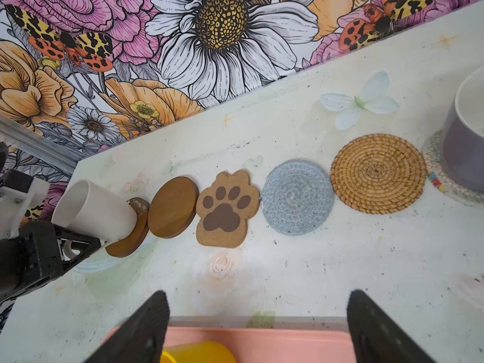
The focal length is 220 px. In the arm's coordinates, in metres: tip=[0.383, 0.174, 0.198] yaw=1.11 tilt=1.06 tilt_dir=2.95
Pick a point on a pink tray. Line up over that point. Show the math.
Pink tray: pixel (289, 344)
Where the gripper would land: (329, 311)
Offset right in the picture ≈ -0.046 m
Offset up in the picture ≈ -0.029 m
Picture right, in the arm's axes = (cos(yaw), sin(yaw)) = (cos(1.11), sin(1.11)) = (0.445, 0.896)
Picture up, in the arm's axes = (-sin(yaw), cos(yaw)) = (-0.896, 0.445)
Move = offset right · picture right + offset up · picture up = -0.046 · (0.445, 0.896) + (-0.029) · (-0.896, 0.445) = (0.006, -0.054) m
Target = tip + move = (0.383, 0.174) + (0.006, -0.054) = (0.389, 0.120) m
Length of the move = √(0.006² + (-0.054)²) = 0.054 m
Already lined up (within 0.02 m)? 0.054 ≥ 0.02, so no
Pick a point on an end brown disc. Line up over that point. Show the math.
End brown disc: pixel (128, 239)
Where the gripper would land: (329, 311)
Offset right in the picture ≈ -0.344 m
Offset up in the picture ≈ 0.112 m
Picture right, in the arm's axes = (cos(yaw), sin(yaw)) = (cos(1.11), sin(1.11)) = (0.445, 0.896)
Picture up, in the arm's axes = (-sin(yaw), cos(yaw)) = (-0.896, 0.445)
Move = offset right · picture right + offset up · picture up = -0.344 · (0.445, 0.896) + 0.112 · (-0.896, 0.445) = (-0.253, -0.258) m
Target = tip + move = (0.383, 0.174) + (-0.253, -0.258) = (0.130, -0.084) m
Length of the move = √((-0.253)² + (-0.258)²) = 0.361 m
Already lined up (within 0.02 m)? 0.361 ≥ 0.02, so no
